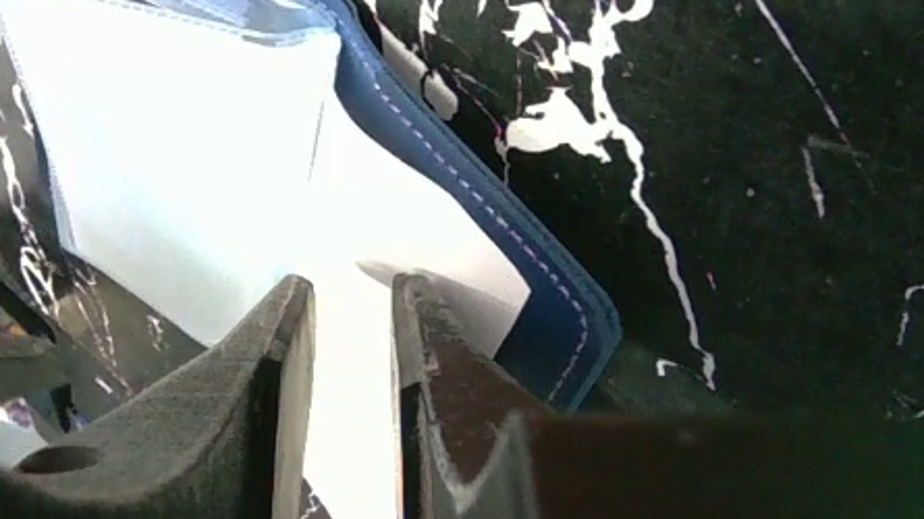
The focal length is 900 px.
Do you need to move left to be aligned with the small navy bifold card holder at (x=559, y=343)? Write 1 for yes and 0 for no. 0
